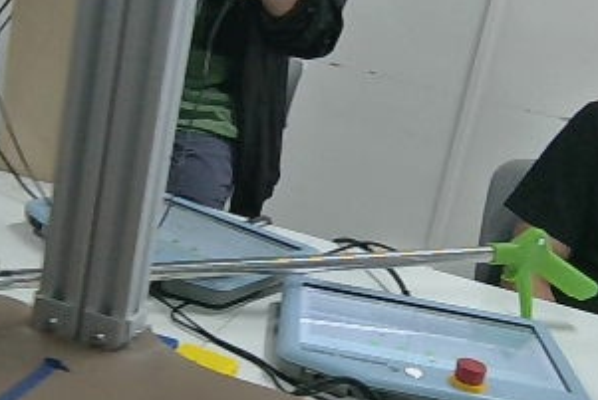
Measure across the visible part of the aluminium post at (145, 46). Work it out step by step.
Real size ≈ 6.6 cm
Endpoints: (74, 35), (188, 54)
Size in the image = √((188 − 74)² + (54 − 35)²) = 116 px
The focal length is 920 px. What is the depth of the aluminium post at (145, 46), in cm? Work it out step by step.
Distance = focal length × real size ÷ size in the image = 920 × 6.6 ÷ 116 = 52.3 cm
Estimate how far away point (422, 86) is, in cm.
242.1
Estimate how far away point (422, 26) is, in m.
2.390
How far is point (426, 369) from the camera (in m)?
0.849
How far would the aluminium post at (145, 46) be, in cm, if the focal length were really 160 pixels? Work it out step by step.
Distance = focal length × real size ÷ size in the image = 160 × 6.6 ÷ 116 = 9.1 cm
